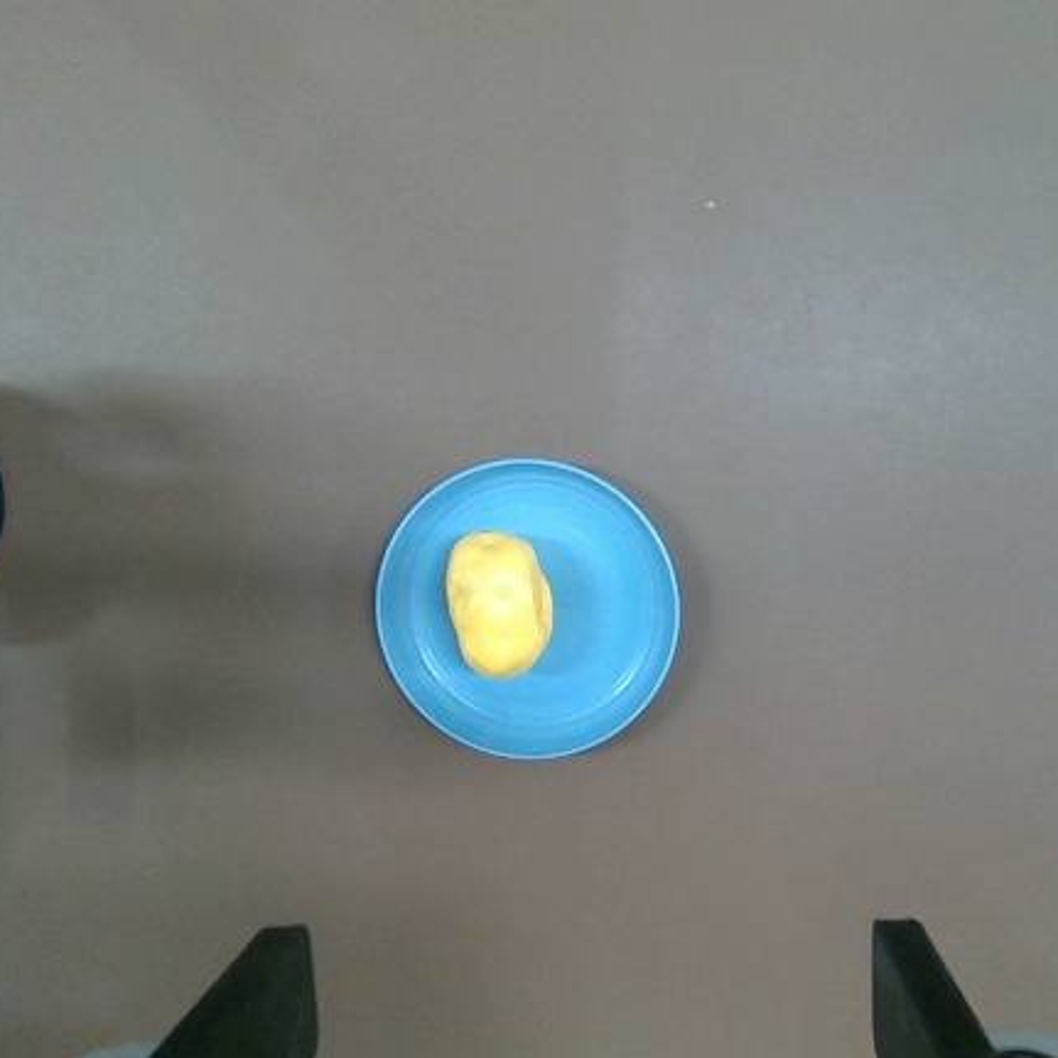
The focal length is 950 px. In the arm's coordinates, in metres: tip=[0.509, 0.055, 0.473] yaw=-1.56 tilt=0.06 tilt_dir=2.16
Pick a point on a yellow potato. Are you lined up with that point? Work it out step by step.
Yellow potato: at (499, 595)
Spot straight below the gripper: (668, 579)
Gap right in the image ≈ -0.101 m
Gap up in the image ≈ -0.003 m
Image right, in the arm's axes = (cos(yaw), sin(yaw)) = (cos(-1.56), sin(-1.56)) = (0.011, -1.000)
Image up, in the arm's axes = (-sin(yaw), cos(yaw)) = (1.000, 0.011)
Move = gap right * image right + gap up * image up = -0.101 * (0.011, -1.000) + (-0.003) * (1.000, 0.011) = (-0.004, 0.101) m
Target = tip + move = (0.509, 0.055) + (-0.004, 0.101) = (0.505, 0.156) m
Length of the move = sqrt((-0.004)^2 + 0.101^2) = 0.101 m
Lined up (within 0.02 m)? 0.101 >= 0.02, so no
